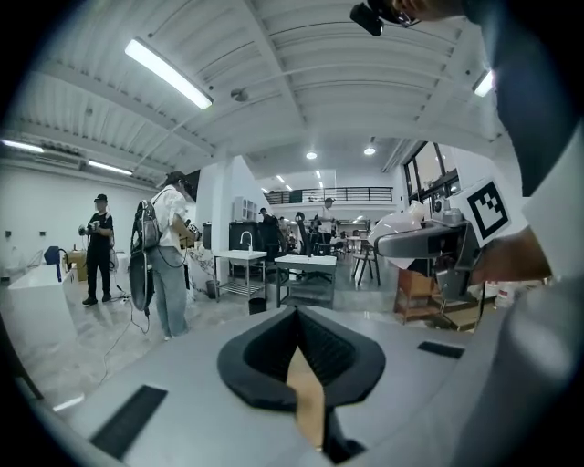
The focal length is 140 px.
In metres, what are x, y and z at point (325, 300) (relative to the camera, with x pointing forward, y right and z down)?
(1.743, 0.428, 0.903)

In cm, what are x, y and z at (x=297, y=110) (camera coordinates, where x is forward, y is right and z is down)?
(143.0, 5.3, -160.3)

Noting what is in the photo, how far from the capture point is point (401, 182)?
5.035 metres

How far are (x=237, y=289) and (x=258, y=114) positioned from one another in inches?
104.74

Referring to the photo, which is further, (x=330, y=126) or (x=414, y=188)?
(x=414, y=188)

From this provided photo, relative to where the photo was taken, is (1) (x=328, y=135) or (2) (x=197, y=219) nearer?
(1) (x=328, y=135)

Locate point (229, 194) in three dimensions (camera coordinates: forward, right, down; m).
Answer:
(2.351, -1.184, -0.731)

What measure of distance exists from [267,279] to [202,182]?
2634 millimetres

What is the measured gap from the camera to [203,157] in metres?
2.399

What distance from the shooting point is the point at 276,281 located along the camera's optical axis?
162.8 centimetres

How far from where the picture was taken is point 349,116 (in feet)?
5.106

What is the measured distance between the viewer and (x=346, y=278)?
89.84 inches

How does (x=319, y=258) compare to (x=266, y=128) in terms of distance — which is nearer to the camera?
(x=319, y=258)

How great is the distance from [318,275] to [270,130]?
8.139ft

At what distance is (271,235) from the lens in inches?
98.65

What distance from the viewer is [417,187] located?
4.263 m

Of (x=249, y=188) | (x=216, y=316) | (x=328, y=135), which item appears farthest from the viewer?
(x=249, y=188)

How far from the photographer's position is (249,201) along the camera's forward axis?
4060 millimetres

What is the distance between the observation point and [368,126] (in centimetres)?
149.6

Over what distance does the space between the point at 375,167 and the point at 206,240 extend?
25.244 feet

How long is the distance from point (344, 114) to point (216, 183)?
2373 millimetres

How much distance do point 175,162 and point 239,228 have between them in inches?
106.00

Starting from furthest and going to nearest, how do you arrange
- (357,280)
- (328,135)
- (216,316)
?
(357,280), (328,135), (216,316)
